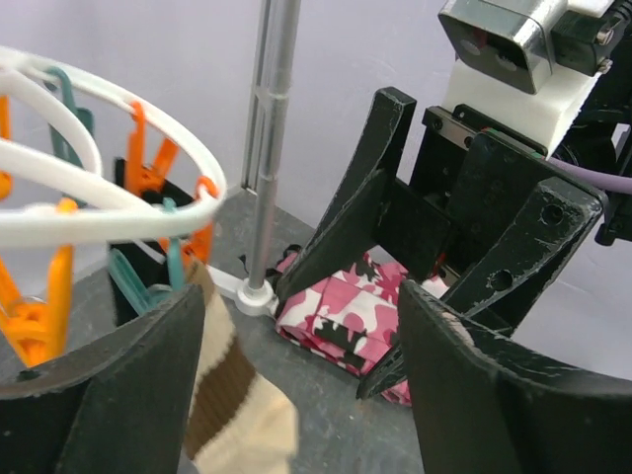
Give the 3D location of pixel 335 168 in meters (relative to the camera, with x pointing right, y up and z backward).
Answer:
(0.035, 0.127, -0.797)

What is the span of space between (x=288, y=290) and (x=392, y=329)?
1.349ft

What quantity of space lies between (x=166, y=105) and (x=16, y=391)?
2.161ft

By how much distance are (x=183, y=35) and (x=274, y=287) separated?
1.300 ft

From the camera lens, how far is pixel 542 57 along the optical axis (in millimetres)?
161

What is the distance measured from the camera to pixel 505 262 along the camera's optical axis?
0.176 meters

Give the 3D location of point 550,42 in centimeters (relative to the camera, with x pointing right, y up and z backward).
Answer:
(8.6, 7.1, -15.8)

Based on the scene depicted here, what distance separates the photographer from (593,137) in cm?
23.5

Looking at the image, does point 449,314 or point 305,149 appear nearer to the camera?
point 449,314

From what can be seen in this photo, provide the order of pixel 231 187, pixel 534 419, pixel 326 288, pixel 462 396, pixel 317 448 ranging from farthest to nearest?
pixel 231 187, pixel 326 288, pixel 317 448, pixel 462 396, pixel 534 419

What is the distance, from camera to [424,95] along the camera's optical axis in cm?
64.8

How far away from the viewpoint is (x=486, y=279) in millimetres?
181

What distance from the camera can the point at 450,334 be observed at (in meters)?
0.096

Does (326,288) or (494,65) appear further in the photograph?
(326,288)

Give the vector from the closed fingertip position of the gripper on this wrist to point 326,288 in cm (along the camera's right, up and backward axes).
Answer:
(2.0, -5.8, -48.4)

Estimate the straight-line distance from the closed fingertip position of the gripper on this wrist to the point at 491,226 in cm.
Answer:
10.5

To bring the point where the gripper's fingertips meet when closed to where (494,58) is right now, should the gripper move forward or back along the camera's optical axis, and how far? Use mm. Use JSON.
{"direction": "forward", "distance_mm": 24}

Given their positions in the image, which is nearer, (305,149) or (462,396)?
(462,396)

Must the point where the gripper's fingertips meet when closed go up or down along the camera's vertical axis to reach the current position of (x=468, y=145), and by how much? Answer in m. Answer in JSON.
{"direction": "up", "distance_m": 0.063}

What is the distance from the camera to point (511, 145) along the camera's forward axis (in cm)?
18.4

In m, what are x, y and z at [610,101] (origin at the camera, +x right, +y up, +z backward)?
(0.150, 0.069, -0.219)

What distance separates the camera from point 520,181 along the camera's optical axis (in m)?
0.184

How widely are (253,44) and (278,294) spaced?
63.4 centimetres

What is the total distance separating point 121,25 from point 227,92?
9.24 inches

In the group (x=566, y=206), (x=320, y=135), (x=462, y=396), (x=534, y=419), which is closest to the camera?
(x=534, y=419)

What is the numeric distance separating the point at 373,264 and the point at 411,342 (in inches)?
24.86

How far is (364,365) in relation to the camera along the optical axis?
57.0 cm
